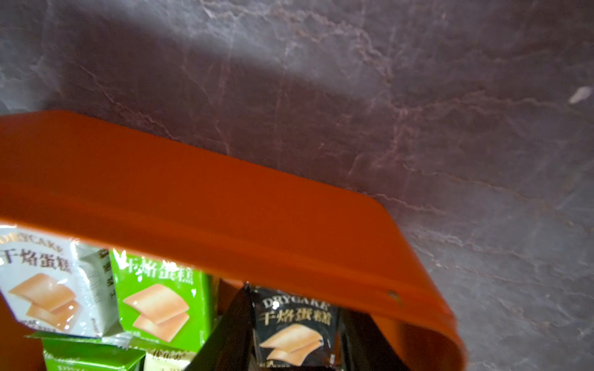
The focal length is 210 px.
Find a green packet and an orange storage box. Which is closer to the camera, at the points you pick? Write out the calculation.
Green packet: pixel (164, 292), depth ≈ 9.1 cm
Orange storage box: pixel (100, 182), depth ≈ 5.9 cm
Comparison: 5.9 < 9.1
Closer: orange storage box
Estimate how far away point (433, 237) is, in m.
0.115
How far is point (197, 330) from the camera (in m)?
0.098
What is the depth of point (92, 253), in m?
0.089
